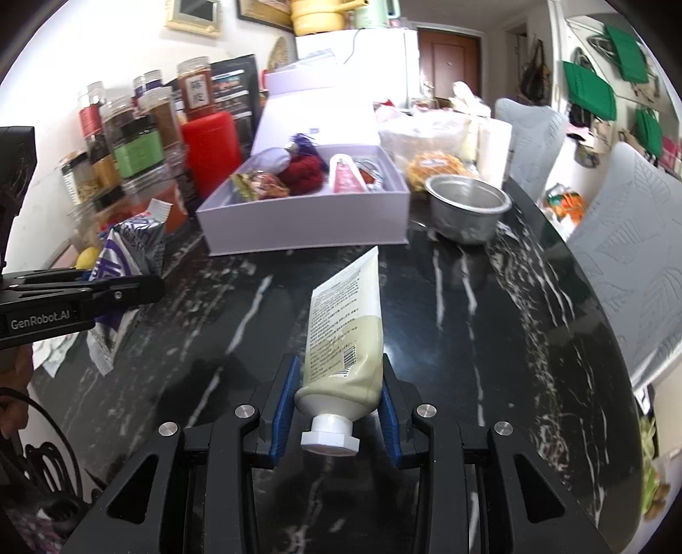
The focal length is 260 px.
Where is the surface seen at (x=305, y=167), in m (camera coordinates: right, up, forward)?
(-0.043, 0.179, 0.350)

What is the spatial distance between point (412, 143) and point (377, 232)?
8.18 inches

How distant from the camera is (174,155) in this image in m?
0.31

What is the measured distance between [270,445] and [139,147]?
1.209ft

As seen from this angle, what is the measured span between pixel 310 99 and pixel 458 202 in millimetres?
392

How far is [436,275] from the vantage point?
231 millimetres

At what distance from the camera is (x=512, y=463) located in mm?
47

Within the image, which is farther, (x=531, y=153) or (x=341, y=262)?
(x=531, y=153)

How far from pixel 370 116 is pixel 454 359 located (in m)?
0.45

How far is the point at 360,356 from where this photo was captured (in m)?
0.10

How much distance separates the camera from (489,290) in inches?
8.29

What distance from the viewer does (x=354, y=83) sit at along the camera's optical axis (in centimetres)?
45.0

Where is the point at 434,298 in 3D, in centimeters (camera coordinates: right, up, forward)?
(8.3, -0.6, 21.0)

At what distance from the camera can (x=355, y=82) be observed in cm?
44.6

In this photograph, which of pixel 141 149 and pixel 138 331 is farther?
pixel 141 149

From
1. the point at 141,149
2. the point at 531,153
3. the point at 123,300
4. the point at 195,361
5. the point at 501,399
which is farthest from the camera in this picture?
the point at 531,153

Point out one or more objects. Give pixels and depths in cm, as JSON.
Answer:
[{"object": "metal bowl", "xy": [469, 209], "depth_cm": 21.4}, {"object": "open lilac box", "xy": [306, 223], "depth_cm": 25.6}, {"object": "white cream tube", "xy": [347, 328], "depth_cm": 11.2}]

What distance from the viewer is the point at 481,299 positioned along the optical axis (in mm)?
204
